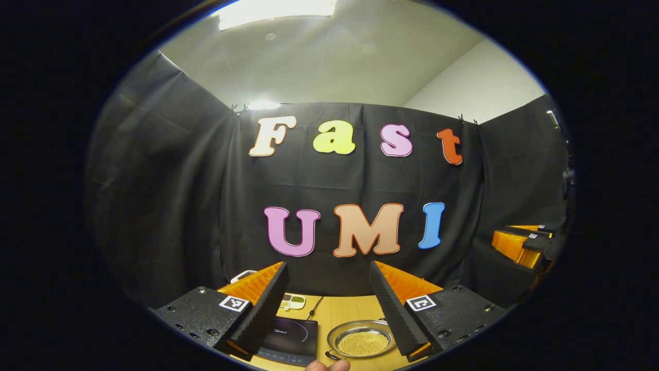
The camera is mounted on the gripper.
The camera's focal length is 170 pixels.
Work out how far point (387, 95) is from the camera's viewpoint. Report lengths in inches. About 64.0 inches
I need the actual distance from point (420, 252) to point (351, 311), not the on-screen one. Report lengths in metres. About 0.503 metres
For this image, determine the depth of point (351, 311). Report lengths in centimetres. About 58.5 centimetres
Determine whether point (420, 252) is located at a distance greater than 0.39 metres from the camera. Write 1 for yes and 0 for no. 1
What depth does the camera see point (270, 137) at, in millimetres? About 899 millimetres
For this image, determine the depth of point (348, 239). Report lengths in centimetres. About 74.4 centimetres
